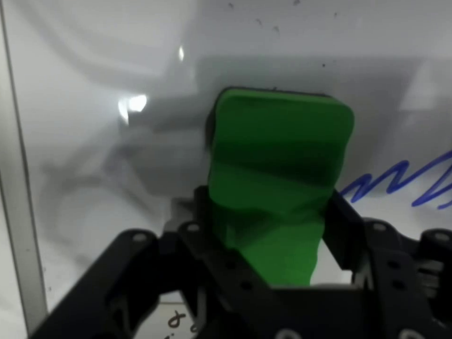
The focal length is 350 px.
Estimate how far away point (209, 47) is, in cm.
14.2
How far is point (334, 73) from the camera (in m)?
0.148
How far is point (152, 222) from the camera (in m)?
0.173
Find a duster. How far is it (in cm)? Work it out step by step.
Location: (279, 165)
Endpoints: (209, 165), (329, 199)
Size in pixels = sqrt((329 - 209)**2 + (199 - 165)**2) = 125 px
True size ~ 5.4 cm
Depth = focal length * true size / size in pixels = 350 * 5.4 / 125 = 15.1 cm
